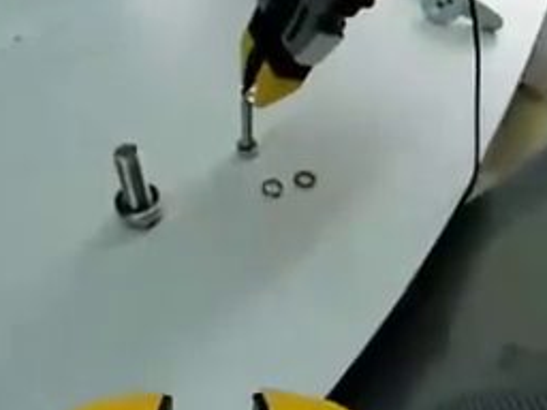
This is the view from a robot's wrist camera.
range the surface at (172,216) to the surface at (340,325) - 154 millimetres
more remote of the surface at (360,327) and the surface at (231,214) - the surface at (231,214)
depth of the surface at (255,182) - 378 millimetres
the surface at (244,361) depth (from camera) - 276 millimetres
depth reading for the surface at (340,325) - 297 millimetres
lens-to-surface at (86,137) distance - 407 millimetres
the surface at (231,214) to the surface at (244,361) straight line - 122 millimetres
